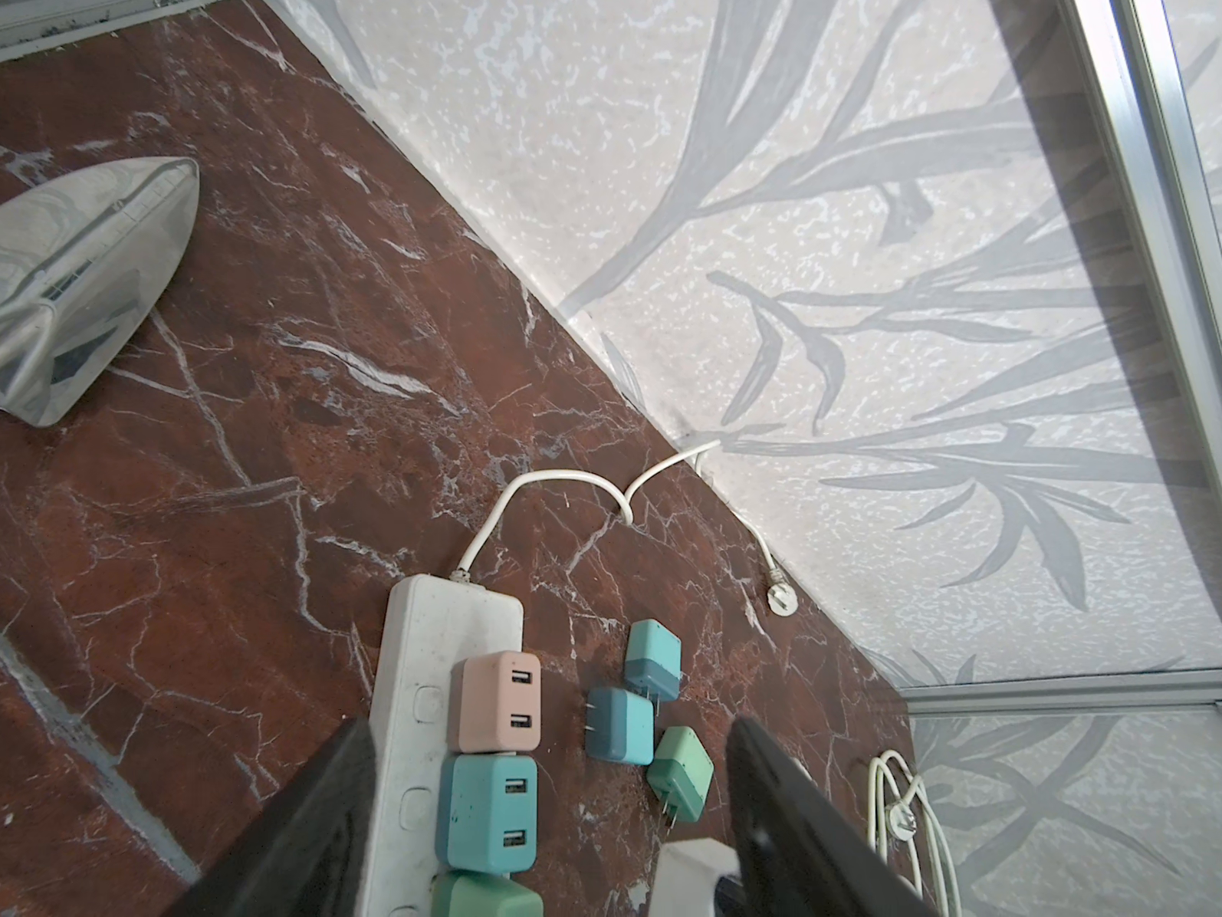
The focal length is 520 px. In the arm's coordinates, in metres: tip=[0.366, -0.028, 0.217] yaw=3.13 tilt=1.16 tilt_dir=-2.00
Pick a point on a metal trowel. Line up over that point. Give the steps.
Metal trowel: at (33, 283)
Where the gripper would land: (229, 761)
Offset right in the picture ≈ -0.129 m
Offset up in the picture ≈ 0.166 m
Picture right, in the arm's axes = (cos(yaw), sin(yaw)) = (cos(3.13), sin(3.13)) = (-1.000, 0.012)
Picture up, in the arm's axes = (-sin(yaw), cos(yaw)) = (-0.012, -1.000)
Move = offset right · picture right + offset up · picture up = -0.129 · (-1.000, 0.012) + 0.166 · (-0.012, -1.000) = (0.127, -0.168) m
New position = tip + move = (0.366, -0.028) + (0.127, -0.168) = (0.493, -0.196) m
Distance to move = √(0.127² + (-0.168)²) = 0.211 m
Lined up before moving (within 0.02 m)? 0.211 ≥ 0.02, so no
